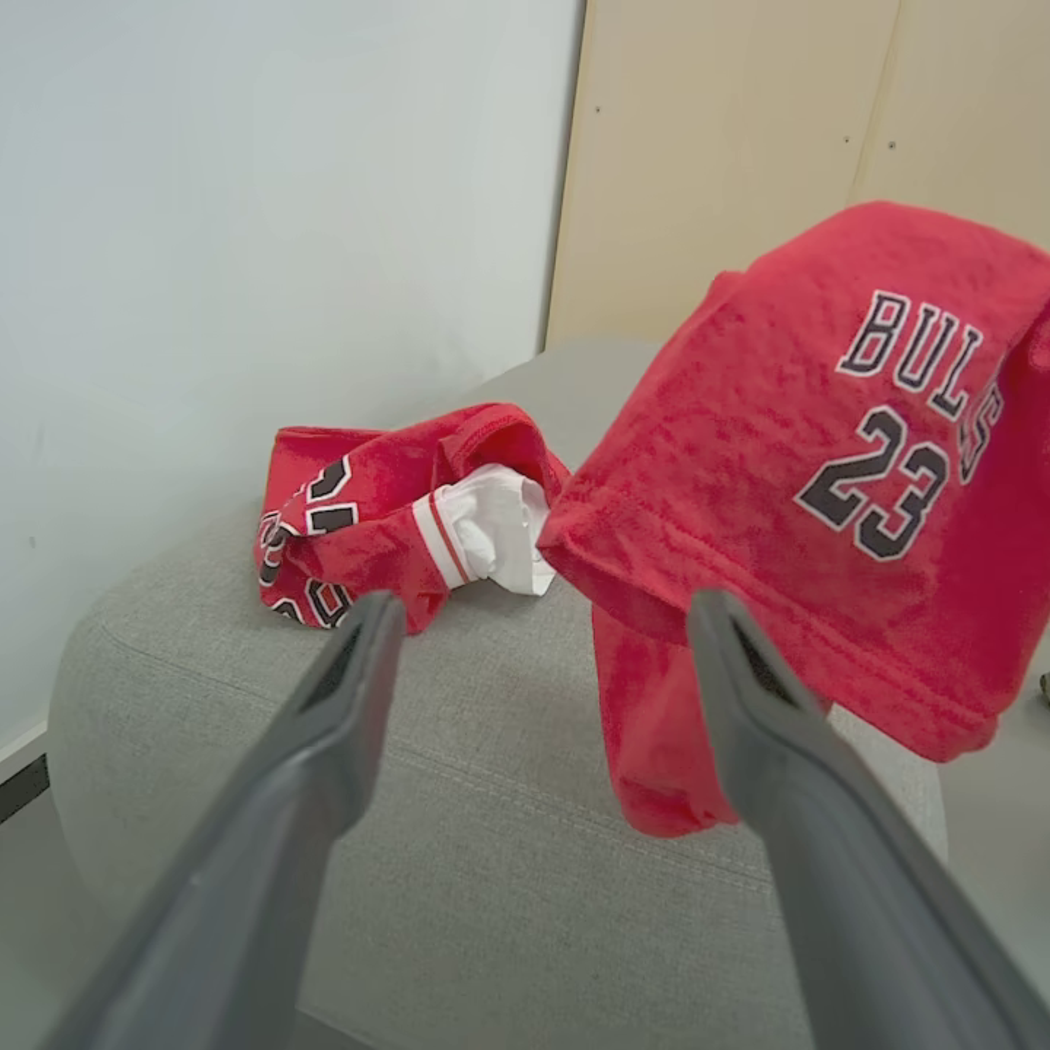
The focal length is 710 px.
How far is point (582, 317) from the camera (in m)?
1.573
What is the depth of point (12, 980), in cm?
54.2
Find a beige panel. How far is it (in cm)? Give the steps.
Position in the image: (734, 146)
Opposite edges: (569, 154), (852, 189)
Size in the image = √((852 − 569)² + (189 − 154)²) = 285 px
Physical size ≈ 55.3 cm
Depth = focal length × physical size / size in the image = 710 × 55.3 / 285 = 137.8 cm
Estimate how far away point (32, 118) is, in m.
0.527
